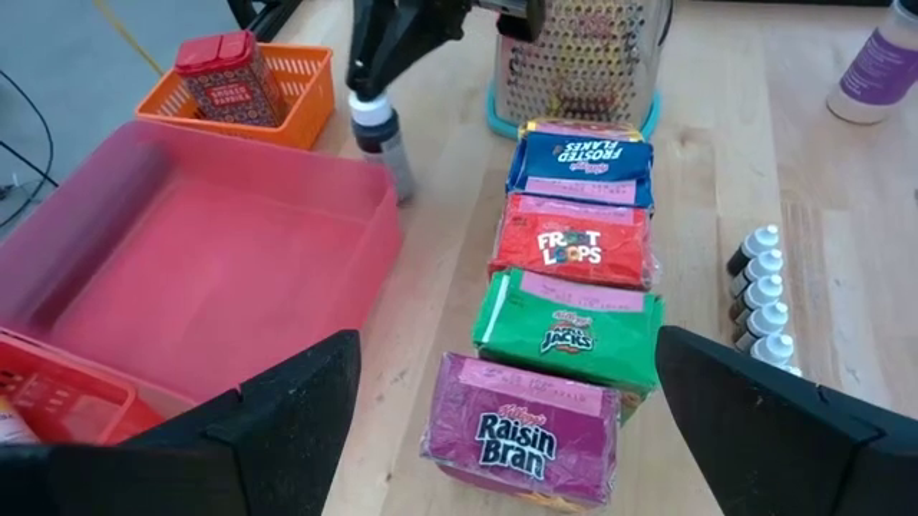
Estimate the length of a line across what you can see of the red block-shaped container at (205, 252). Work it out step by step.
Physical size ≈ 25.8 cm
Edge pixels: (16, 231), (373, 300)
Size in the image = √((373 − 16)² + (300 − 231)²) = 364 px
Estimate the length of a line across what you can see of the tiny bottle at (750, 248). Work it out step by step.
Physical size ≈ 4.3 cm
Edge pixels: (726, 266), (777, 230)
Size in the image = √((777 − 726)² + (266 − 230)²) = 62 px
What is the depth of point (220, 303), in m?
0.357
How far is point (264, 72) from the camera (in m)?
0.423
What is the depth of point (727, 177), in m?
0.375
